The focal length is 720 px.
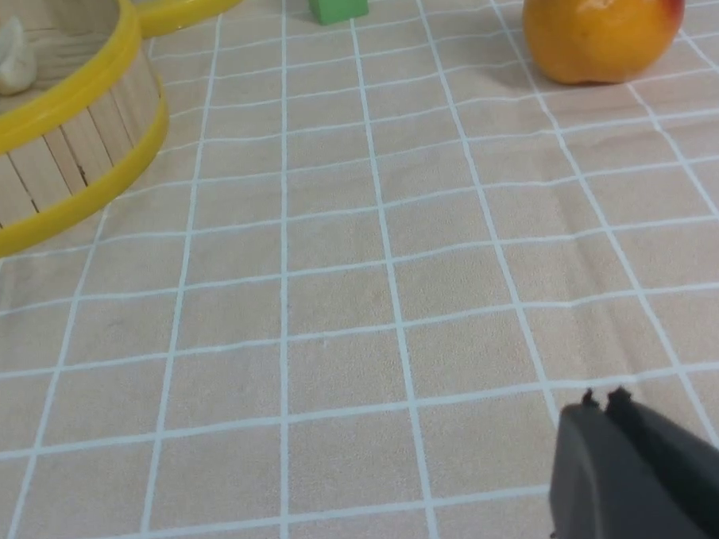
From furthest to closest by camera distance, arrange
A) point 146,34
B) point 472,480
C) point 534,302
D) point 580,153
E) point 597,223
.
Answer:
point 146,34, point 580,153, point 597,223, point 534,302, point 472,480

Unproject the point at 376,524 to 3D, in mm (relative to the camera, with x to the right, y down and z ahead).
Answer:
(6, 86, 242)

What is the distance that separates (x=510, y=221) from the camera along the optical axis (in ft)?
1.140

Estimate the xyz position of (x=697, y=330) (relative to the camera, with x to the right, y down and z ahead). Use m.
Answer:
(0.131, 0.024, 0.289)

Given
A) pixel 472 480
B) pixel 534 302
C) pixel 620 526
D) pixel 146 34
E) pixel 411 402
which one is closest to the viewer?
pixel 620 526

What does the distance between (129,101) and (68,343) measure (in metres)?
0.148

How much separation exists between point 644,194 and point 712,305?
0.074 metres

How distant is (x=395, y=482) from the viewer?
25.3 cm

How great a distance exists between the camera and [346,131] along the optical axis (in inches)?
16.59

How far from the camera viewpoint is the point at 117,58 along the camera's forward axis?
383 millimetres

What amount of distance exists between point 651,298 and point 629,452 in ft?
0.742

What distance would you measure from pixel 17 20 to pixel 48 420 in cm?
28.9

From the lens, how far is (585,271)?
0.319 m

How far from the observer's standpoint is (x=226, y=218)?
14.73 inches

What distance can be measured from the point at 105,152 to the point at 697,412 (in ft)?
1.009

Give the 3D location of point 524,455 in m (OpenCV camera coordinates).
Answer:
(0.058, 0.065, 0.256)

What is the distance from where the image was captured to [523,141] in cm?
39.4

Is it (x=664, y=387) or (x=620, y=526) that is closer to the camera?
(x=620, y=526)

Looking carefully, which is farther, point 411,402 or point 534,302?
point 534,302

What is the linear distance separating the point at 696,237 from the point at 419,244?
0.395 ft

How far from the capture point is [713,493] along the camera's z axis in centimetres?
8.7

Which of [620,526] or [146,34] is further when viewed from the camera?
[146,34]

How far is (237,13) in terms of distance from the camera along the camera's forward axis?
55.9 cm
